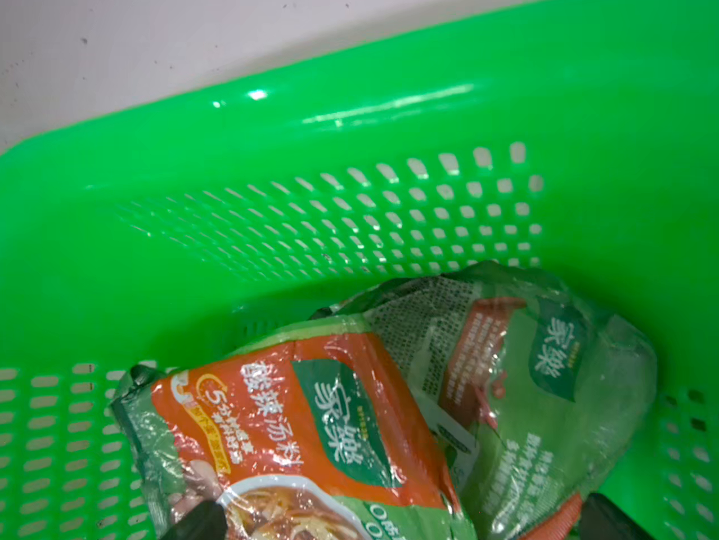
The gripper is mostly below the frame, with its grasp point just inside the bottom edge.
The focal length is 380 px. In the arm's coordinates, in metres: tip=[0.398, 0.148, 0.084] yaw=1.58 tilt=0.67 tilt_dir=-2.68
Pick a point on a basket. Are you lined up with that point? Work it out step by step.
Basket: pixel (445, 123)
Where the gripper would land if lowered vertically: (428, 479)
Offset right in the image: about 0.018 m
Offset up in the image: about 0.080 m
Image right, in the arm's axes = (cos(yaw), sin(yaw)) = (cos(1.58), sin(1.58)) = (-0.009, 1.000)
Image up, in the arm's axes = (-sin(yaw), cos(yaw)) = (-1.000, -0.009)
Move = offset right * image right + offset up * image up = 0.018 * (-0.009, 1.000) + 0.080 * (-1.000, -0.009) = (-0.080, 0.017) m
Target = tip + move = (0.398, 0.148) + (-0.080, 0.017) = (0.318, 0.165) m
Length of the move = sqrt((-0.080)^2 + 0.017^2) = 0.082 m
Lined up (within 0.02 m)? 0.082 >= 0.02, so no
